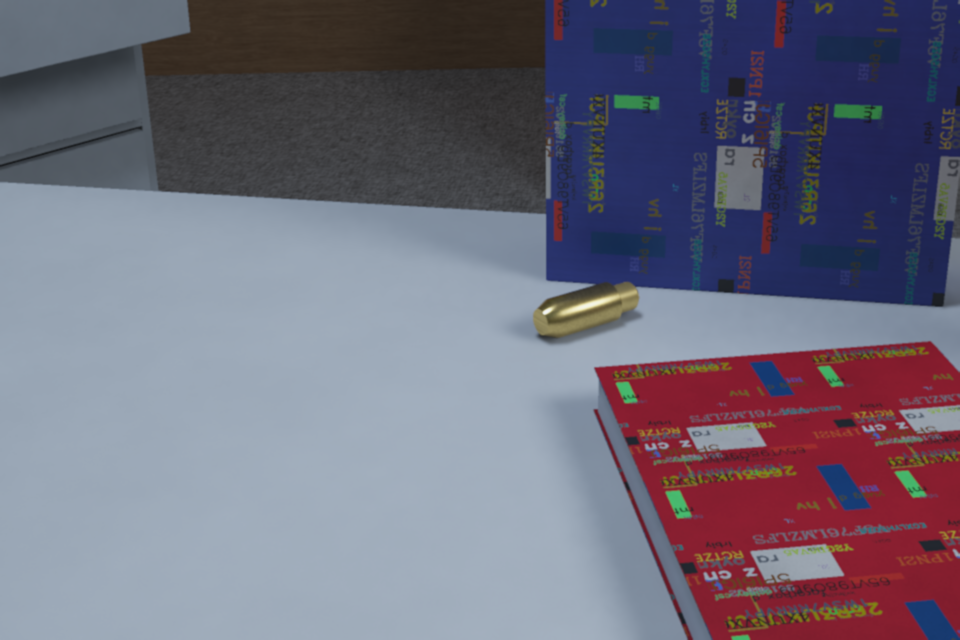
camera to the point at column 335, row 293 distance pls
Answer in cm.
Around 75.6 centimeters.
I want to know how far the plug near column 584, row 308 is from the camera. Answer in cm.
Around 69.9 centimeters.
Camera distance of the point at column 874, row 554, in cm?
Around 50.3 centimeters.
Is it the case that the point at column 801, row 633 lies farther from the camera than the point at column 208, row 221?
No.
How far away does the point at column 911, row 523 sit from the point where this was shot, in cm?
Around 51.9 centimeters.
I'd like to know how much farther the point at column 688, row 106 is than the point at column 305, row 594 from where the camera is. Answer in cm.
Around 18.5 centimeters.
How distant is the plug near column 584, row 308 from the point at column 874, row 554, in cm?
Around 22.9 centimeters.
